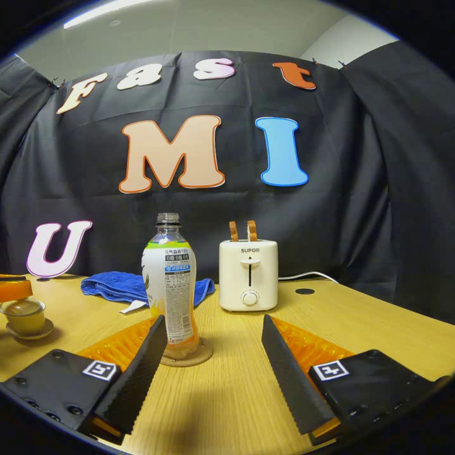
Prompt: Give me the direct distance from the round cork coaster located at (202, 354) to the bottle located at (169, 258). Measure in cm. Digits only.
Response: 17

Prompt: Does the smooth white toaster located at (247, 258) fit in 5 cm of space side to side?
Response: no

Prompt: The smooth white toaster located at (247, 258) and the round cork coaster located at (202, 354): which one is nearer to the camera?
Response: round cork coaster

